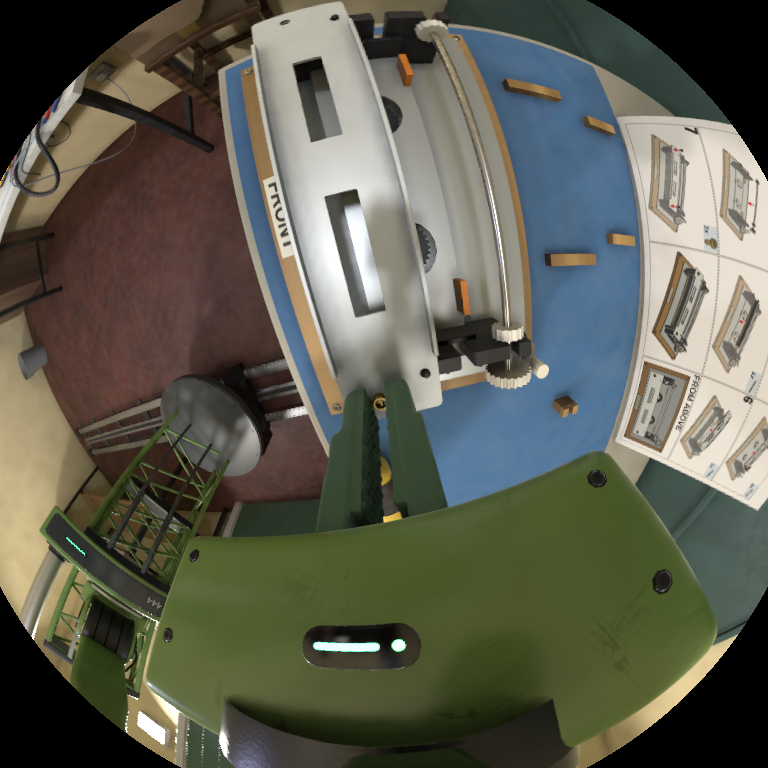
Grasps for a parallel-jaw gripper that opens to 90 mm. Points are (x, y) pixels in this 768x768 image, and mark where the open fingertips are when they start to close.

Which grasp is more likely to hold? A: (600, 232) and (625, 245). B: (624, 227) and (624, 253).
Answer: B

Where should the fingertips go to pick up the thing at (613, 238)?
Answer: [[617, 223], [619, 255]]

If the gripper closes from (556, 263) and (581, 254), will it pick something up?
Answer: No

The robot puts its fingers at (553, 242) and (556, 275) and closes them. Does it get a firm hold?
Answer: Yes

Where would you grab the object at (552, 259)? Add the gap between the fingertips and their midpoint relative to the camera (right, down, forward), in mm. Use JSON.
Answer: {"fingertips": [[568, 240], [570, 277]], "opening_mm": 32, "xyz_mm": [156, -106, 164]}

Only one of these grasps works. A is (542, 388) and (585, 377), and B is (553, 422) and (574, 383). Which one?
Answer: B

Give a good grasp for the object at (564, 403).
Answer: [[539, 410], [582, 396]]

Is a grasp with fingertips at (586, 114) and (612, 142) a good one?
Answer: No

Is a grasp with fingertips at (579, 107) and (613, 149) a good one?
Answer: No

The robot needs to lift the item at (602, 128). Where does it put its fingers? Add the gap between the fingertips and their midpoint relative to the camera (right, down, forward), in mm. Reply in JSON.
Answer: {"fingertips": [[592, 113], [601, 141]], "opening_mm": 32, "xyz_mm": [200, -241, 95]}

